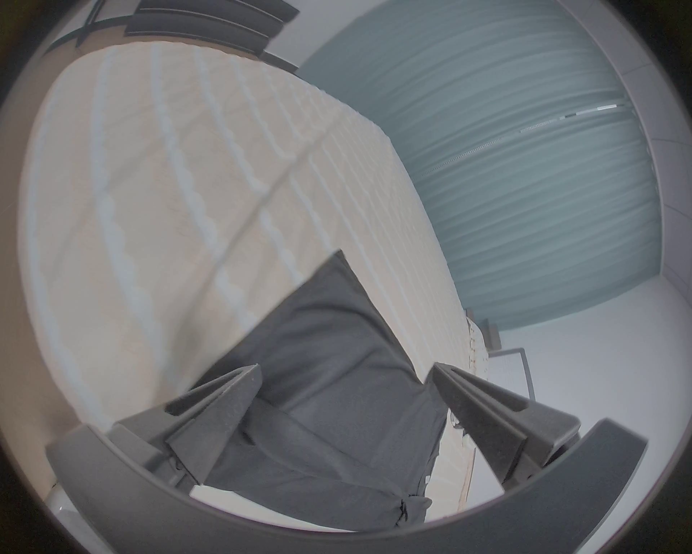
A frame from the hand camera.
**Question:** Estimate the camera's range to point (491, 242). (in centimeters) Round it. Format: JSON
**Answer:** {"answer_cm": 128}

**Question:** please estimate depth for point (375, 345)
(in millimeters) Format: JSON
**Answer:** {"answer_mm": 280}

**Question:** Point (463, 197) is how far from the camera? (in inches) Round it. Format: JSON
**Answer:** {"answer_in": 48}

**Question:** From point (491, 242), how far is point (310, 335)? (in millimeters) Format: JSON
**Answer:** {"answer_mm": 1667}

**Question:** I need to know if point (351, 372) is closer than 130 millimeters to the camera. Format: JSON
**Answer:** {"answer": false}

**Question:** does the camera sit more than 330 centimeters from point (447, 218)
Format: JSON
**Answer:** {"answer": false}

